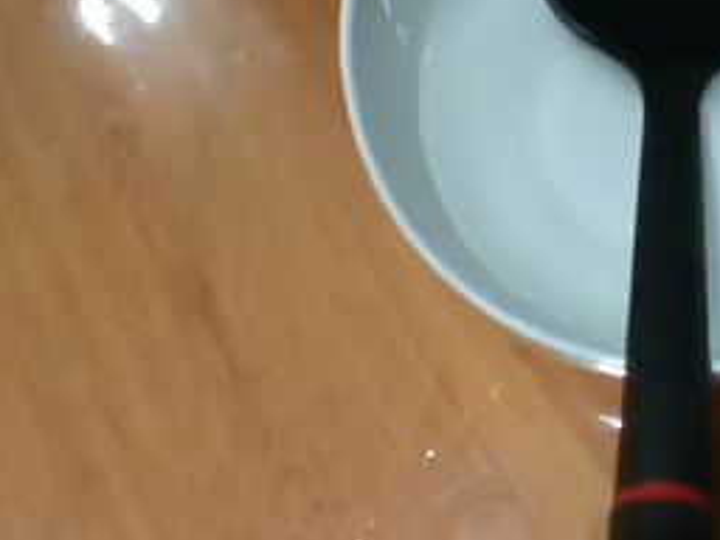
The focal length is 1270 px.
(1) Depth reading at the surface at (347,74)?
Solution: around 33.2 centimetres
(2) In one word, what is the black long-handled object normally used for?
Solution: Serving
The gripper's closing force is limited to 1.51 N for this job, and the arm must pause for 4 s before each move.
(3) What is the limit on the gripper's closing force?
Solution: The gripper's closing force is limited to 1.51 N.
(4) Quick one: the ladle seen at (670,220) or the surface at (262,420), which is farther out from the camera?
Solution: the surface at (262,420)
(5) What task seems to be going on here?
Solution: A utensil seems to be getting put into or taken out of a bowl.
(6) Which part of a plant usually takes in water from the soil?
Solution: The roots
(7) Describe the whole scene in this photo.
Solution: A white bowl sits on a shiny, brown wood-look surface. A black utensil with a red band on its handle lies over the bowl's edge, and bright light reflects off the surface.
